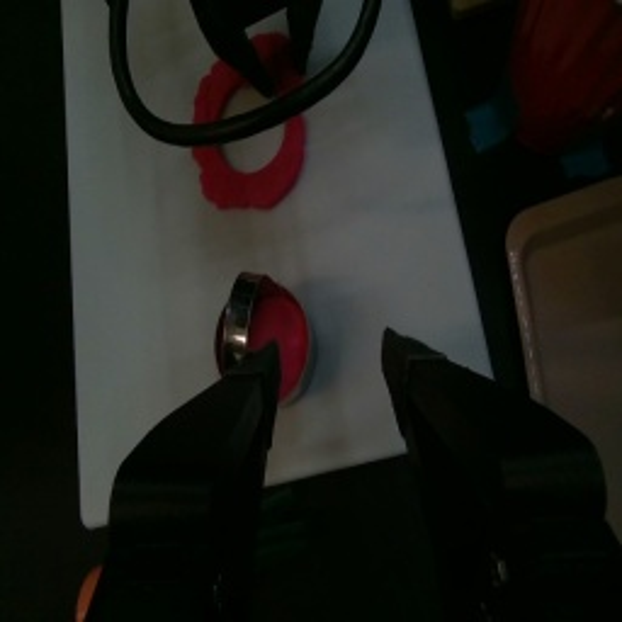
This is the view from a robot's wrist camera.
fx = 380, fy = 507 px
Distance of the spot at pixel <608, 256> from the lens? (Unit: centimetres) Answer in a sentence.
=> The z-distance from the camera to the spot at pixel <608, 256> is 22.1 cm.
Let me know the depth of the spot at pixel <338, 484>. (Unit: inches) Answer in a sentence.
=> The spot at pixel <338, 484> is at a depth of 8.9 in.
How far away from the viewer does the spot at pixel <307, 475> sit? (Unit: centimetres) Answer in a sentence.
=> The camera sees the spot at pixel <307, 475> at a depth of 22.7 cm.
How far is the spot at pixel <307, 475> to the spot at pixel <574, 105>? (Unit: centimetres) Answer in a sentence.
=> The real-world distance between the spot at pixel <307, 475> and the spot at pixel <574, 105> is approximately 20.5 cm.
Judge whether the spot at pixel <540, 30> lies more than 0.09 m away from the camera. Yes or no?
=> Yes.
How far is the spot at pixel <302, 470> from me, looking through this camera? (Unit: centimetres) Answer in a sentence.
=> The spot at pixel <302, 470> lies at roughly 22.7 cm from the camera.
